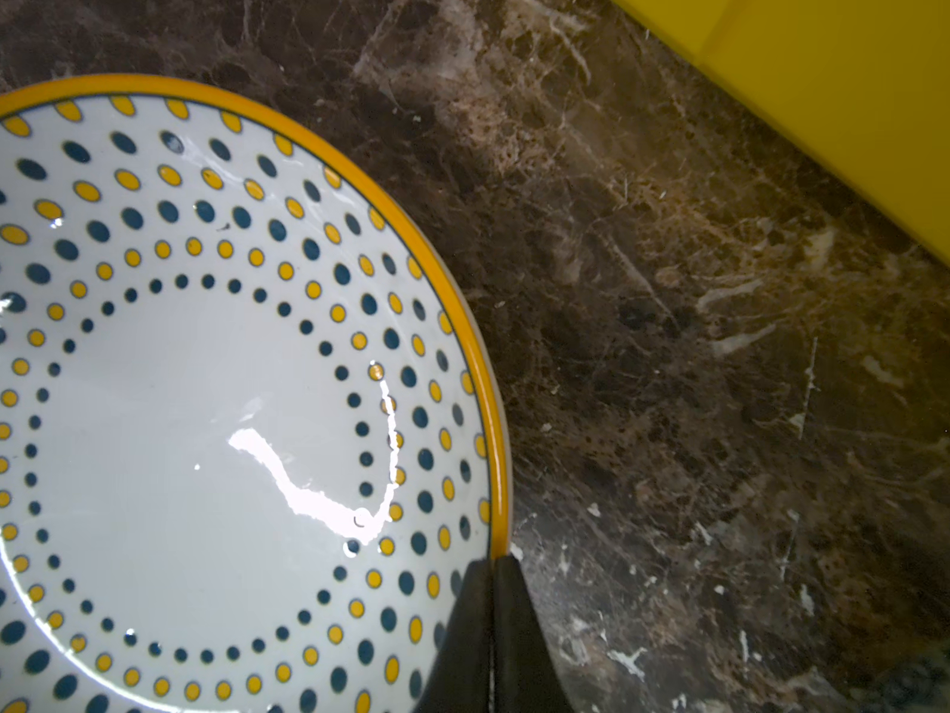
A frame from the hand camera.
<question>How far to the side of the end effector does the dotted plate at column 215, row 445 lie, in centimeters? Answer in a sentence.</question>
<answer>Taken left-right from the claw, the dotted plate at column 215, row 445 is located 9 centimeters to the left.</answer>
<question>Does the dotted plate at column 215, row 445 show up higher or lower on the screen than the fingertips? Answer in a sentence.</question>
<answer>The dotted plate at column 215, row 445 is higher in the 2D image.</answer>
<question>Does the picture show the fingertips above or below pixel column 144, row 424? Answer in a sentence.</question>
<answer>The fingertips appear below pixel column 144, row 424 in the picture.</answer>
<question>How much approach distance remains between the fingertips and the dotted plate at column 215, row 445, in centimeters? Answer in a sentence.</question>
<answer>In the pointing direction, the distance still to close between the jaws and the dotted plate at column 215, row 445 is 5 centimeters.</answer>
